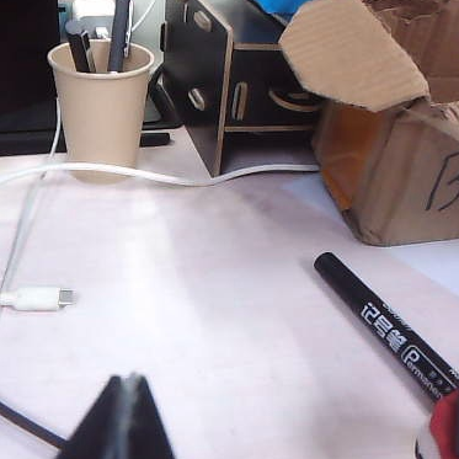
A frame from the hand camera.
Relative to my fingers, the box at (446, 158) is on my right.
Counting only the direction the gripper points, the black marker at (384, 324) is ahead of the jaw tips by 15.9 cm.
Counting only the direction the gripper points, the box at (446, 158) is ahead of the jaw tips by 23.6 cm.
Aligning the TCP with the black marker at (384, 324) requires a shift to the right.
